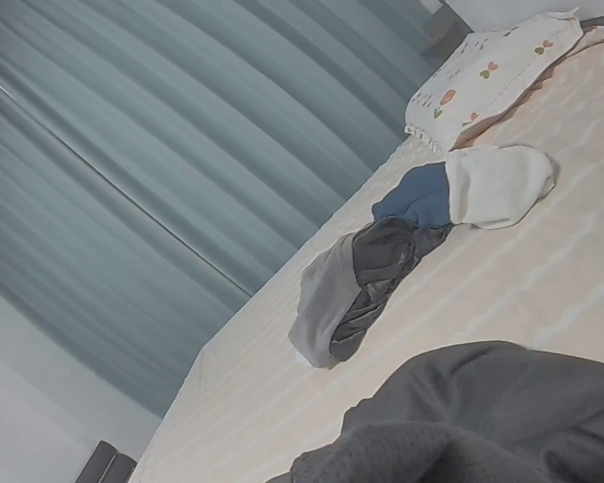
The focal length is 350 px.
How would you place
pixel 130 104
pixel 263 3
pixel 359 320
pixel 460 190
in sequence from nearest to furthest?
pixel 460 190 < pixel 359 320 < pixel 263 3 < pixel 130 104

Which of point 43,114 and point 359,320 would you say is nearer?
point 359,320

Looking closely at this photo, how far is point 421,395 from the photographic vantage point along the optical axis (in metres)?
0.295

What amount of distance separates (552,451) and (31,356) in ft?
10.498

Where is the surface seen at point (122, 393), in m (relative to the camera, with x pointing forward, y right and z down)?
(2.585, -1.546, 1.258)

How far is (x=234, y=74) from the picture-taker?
1603 millimetres

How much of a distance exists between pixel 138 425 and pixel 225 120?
2.452 meters

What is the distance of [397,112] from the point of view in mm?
1586

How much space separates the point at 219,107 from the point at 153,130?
392 mm

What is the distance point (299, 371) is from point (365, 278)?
8.75 inches

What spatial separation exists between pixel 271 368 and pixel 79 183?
183.3cm

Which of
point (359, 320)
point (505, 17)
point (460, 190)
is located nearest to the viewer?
point (460, 190)

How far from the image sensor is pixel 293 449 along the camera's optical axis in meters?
0.447

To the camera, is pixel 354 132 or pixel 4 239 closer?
pixel 354 132

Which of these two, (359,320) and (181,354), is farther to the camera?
(181,354)

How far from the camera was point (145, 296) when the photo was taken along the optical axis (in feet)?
7.042

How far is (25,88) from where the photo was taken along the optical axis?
1.708 metres

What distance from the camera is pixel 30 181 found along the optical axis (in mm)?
1935

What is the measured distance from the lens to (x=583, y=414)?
6.55 inches

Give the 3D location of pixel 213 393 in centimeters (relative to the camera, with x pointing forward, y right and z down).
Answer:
(99.3, -27.8, 46.7)

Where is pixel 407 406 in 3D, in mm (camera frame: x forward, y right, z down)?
(298, 102, 154)

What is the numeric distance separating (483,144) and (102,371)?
303.5cm

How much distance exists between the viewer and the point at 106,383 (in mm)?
2528
